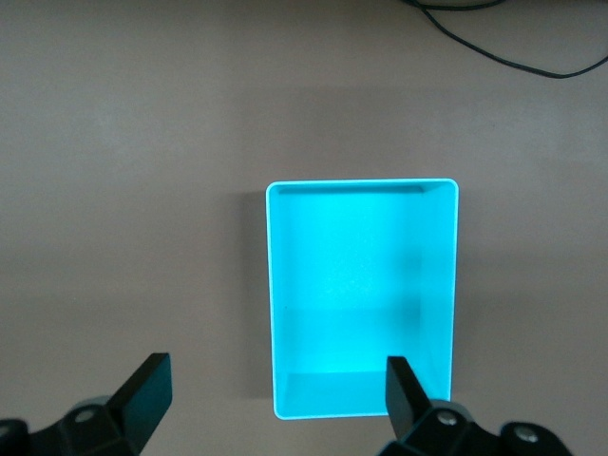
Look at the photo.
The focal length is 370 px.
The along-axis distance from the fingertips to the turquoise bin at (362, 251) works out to 39.4 centimetres.
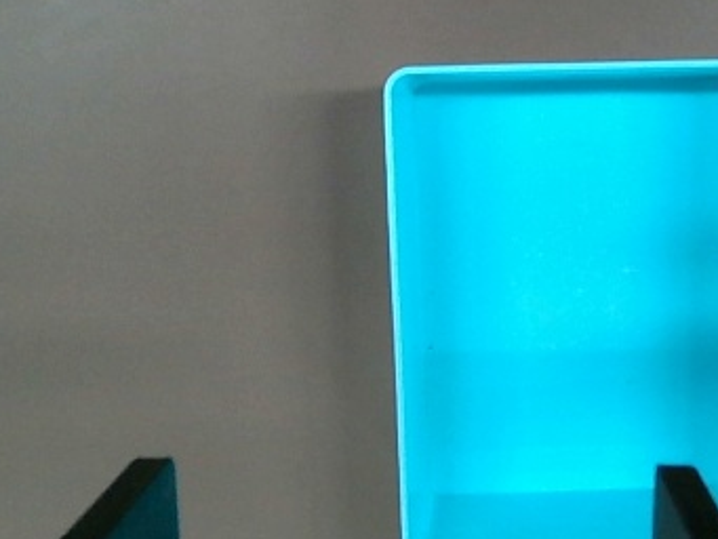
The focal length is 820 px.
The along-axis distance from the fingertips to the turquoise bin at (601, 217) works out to 39.1 centimetres.
